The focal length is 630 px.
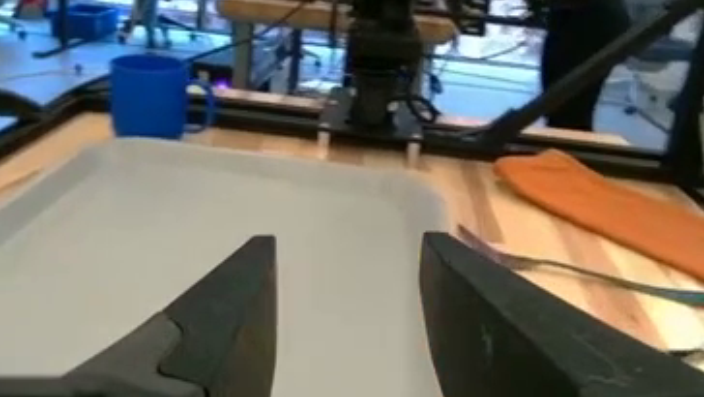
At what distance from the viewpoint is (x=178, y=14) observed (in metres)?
4.52

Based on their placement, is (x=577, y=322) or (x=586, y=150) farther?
(x=586, y=150)

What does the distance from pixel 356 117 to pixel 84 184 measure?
34.1 cm

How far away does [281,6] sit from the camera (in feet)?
6.42

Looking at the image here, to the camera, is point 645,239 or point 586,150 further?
point 586,150

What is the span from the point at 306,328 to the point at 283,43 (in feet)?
8.21

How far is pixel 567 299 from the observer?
49.8 centimetres

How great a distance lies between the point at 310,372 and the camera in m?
0.38

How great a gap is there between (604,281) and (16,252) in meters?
0.46

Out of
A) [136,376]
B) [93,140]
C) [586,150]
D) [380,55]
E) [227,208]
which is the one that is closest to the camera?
[136,376]

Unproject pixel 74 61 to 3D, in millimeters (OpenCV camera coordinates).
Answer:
(-1956, -964, 4198)

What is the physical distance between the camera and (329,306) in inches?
17.44

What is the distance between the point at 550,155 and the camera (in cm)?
74.3

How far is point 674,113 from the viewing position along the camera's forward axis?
763 mm

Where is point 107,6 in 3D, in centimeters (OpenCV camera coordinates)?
(-193.4, -151.0, 470.1)

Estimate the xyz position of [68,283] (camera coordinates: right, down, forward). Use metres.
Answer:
(-0.197, 0.059, 0.424)

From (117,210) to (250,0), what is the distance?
5.270 ft

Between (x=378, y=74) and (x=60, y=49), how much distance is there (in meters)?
4.43

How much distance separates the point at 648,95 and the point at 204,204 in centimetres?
336.2

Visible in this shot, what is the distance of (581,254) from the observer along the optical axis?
0.57 meters

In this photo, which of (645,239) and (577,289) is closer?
(577,289)

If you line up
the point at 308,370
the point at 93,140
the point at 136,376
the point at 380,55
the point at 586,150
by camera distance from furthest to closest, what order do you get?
the point at 586,150 → the point at 380,55 → the point at 93,140 → the point at 308,370 → the point at 136,376

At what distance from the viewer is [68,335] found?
373mm
